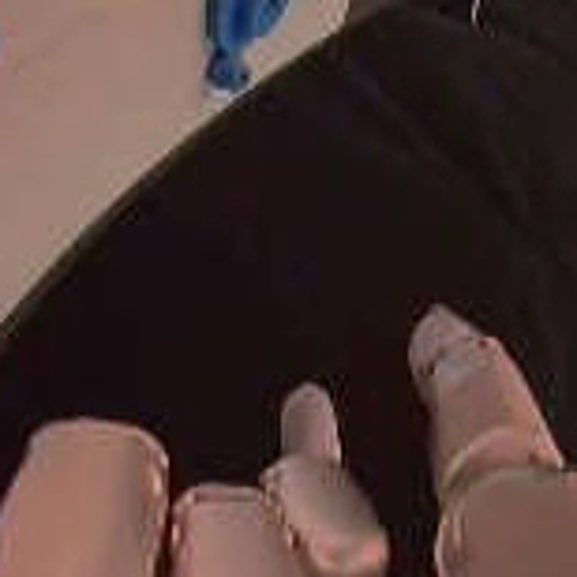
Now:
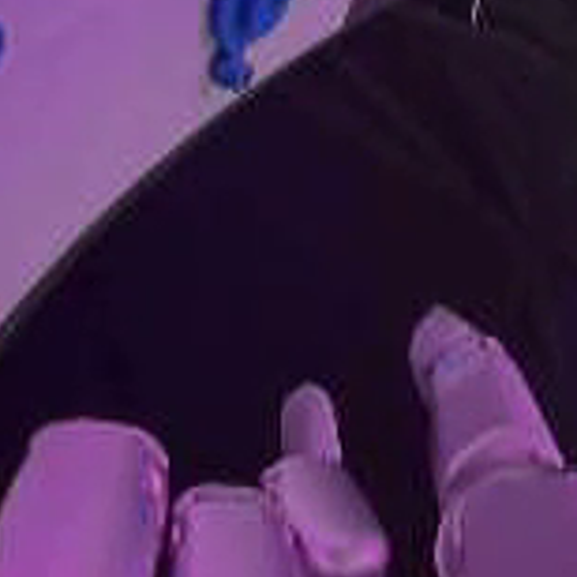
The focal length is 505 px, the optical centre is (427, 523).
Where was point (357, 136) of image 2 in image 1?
[357, 137]
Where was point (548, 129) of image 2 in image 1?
[548, 130]
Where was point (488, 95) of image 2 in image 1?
[488, 96]
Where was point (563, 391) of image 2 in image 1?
[563, 392]
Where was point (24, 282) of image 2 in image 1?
[22, 284]
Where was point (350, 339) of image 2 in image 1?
[349, 340]
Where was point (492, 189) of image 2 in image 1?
[492, 190]
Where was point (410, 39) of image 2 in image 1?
[409, 40]
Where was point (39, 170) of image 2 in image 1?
[36, 172]
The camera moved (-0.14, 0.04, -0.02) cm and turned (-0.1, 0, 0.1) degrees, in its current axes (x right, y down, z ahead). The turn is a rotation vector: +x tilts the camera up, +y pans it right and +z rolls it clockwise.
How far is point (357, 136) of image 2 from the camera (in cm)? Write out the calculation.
Same point in image 1: (357, 137)
Lens distortion: too large to triangulate
Estimated depth ≈ 73.0 cm
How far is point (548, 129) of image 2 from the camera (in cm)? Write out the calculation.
Same point in image 1: (548, 130)
Lens distortion: too large to triangulate
Estimated depth ≈ 101.2 cm
